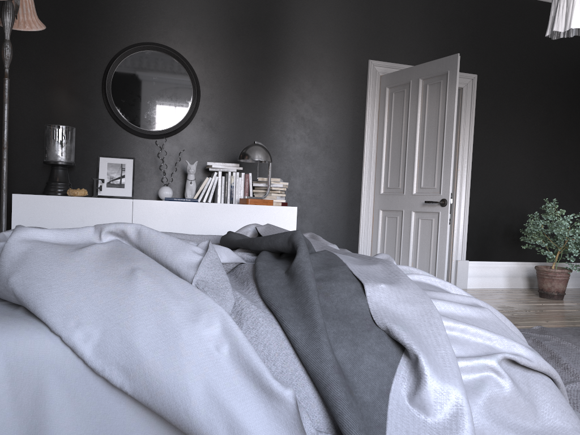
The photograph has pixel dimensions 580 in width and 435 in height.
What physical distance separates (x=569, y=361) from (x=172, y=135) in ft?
12.6

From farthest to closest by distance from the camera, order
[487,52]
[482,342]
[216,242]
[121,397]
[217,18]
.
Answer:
[487,52] → [217,18] → [216,242] → [482,342] → [121,397]

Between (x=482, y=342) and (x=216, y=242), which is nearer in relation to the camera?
(x=482, y=342)

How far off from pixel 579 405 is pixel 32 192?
4.56 metres

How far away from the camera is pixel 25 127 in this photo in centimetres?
462

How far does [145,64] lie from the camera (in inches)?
191

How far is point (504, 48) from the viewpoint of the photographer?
6.01 meters

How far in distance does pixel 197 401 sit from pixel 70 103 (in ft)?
14.1

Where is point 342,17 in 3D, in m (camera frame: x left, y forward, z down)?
(-0.56, 5.41, -2.26)

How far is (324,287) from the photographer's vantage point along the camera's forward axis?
148 centimetres

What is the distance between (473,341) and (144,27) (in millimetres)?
4525

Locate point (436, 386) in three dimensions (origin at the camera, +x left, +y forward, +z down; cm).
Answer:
(-36, 125, 39)

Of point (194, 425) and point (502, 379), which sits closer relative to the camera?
point (194, 425)

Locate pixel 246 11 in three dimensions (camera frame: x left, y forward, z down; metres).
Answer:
(0.44, 5.12, -2.21)

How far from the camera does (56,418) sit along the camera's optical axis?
121 cm

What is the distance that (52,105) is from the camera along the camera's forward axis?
15.3ft

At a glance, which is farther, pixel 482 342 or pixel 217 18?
pixel 217 18

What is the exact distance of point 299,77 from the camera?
5.32m

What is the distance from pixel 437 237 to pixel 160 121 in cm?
292

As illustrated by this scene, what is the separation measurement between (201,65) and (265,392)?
14.5 ft

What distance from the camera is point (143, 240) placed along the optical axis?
1585 millimetres

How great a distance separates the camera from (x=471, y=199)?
600 cm

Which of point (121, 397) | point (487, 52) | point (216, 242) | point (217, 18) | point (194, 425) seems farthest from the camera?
point (487, 52)
